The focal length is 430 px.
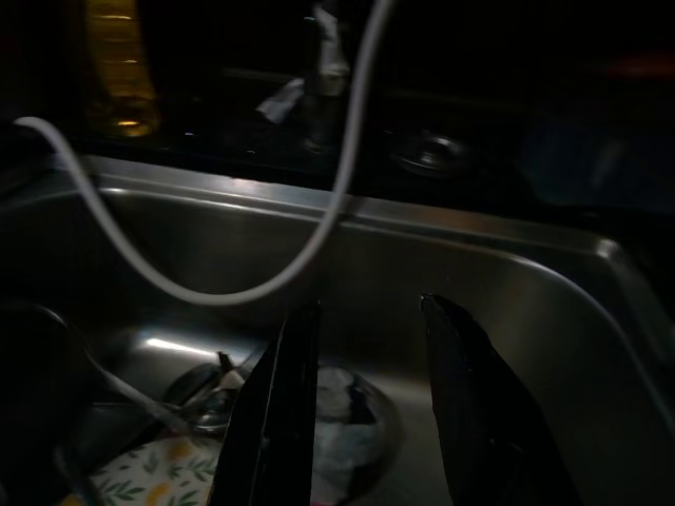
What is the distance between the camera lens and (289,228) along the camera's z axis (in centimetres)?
38.3

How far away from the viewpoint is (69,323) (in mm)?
438

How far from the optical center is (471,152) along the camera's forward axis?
40.4 cm

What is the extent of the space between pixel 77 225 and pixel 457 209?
35.0cm

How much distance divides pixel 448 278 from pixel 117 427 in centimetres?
34.9

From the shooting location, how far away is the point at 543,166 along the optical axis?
0.36 meters

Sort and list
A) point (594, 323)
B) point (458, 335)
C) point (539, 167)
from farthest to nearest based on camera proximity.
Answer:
point (539, 167)
point (594, 323)
point (458, 335)

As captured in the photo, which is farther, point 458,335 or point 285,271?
point 285,271

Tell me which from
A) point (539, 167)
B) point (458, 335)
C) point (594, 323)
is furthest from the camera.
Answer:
point (539, 167)

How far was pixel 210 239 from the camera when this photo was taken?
405 mm

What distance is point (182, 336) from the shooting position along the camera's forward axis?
474mm

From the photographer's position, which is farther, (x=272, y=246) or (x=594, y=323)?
(x=272, y=246)

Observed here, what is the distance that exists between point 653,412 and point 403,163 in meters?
0.26

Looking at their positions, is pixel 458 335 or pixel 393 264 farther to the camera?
pixel 393 264

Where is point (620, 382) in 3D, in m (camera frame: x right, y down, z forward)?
(0.182, 0.090, 0.274)

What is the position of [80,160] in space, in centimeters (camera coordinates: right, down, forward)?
(-24.9, -7.9, 40.4)

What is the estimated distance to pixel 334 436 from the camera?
348 millimetres

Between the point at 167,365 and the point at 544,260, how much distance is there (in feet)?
1.29

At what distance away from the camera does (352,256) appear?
38.4 centimetres

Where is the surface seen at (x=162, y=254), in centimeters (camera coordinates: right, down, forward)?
(-17.7, 1.1, 42.2)

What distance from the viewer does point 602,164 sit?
33.8 centimetres

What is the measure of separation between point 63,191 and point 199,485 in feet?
0.94

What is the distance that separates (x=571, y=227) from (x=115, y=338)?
473 mm
